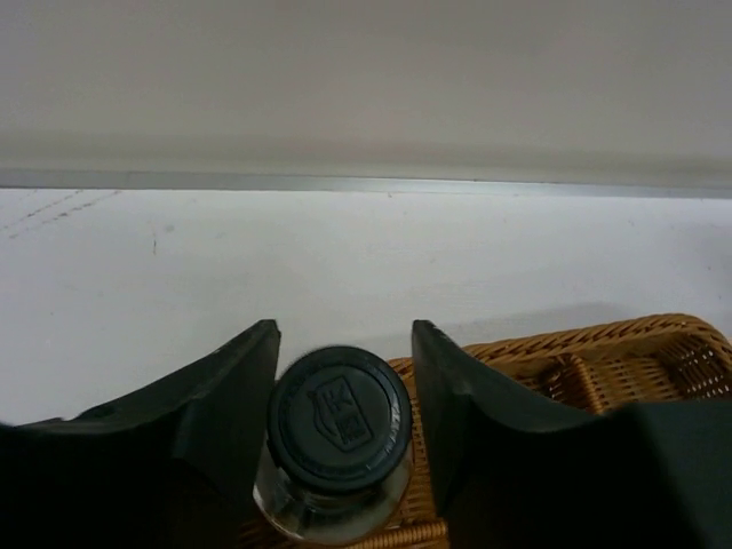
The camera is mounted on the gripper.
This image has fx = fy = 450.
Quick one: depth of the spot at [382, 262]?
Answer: About 16.3 inches.
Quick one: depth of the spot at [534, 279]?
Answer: About 16.4 inches.
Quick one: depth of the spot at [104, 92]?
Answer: About 15.0 inches.
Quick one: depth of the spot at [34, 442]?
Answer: About 1.7 inches.
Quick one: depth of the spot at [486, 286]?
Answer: About 16.1 inches.
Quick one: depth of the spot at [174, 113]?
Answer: About 15.9 inches.
